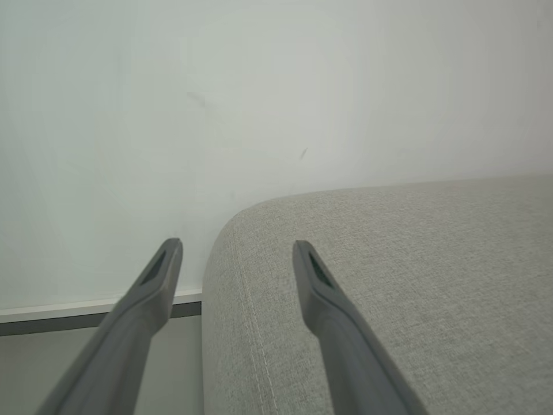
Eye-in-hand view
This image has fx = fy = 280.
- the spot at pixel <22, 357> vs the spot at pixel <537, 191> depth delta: 121 millimetres
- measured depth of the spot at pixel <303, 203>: 331 millimetres
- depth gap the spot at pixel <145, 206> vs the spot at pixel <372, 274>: 238 millimetres
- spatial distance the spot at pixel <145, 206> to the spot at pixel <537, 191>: 513 millimetres
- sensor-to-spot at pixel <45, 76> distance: 339 millimetres
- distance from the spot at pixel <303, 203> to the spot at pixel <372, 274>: 134 millimetres
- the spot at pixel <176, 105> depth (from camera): 399 millimetres
